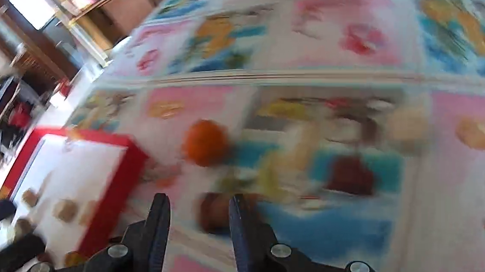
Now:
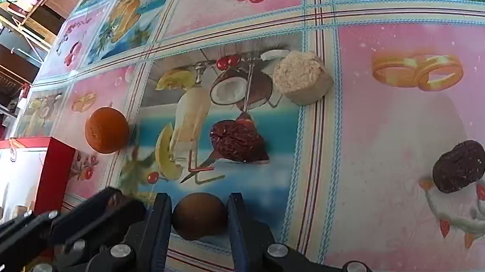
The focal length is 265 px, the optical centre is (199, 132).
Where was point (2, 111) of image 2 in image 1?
[33, 100]
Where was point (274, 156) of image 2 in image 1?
[379, 193]
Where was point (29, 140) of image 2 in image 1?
[94, 133]
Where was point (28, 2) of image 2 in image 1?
[85, 1]
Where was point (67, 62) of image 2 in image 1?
[141, 66]
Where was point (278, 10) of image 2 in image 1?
[382, 65]
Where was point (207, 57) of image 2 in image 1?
[315, 94]
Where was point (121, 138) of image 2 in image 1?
[220, 154]
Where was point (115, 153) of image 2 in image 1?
[206, 168]
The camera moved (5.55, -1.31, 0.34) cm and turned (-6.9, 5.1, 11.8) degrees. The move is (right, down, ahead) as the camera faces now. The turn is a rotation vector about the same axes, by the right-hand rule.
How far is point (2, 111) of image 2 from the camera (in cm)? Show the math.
Match in image 1: (33, 100)
Lens distortion: too large to triangulate
Depth ≈ 298.4 cm
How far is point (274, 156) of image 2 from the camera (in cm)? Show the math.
Match in image 1: (379, 193)
Lens distortion: too large to triangulate
Depth ≈ 12.4 cm
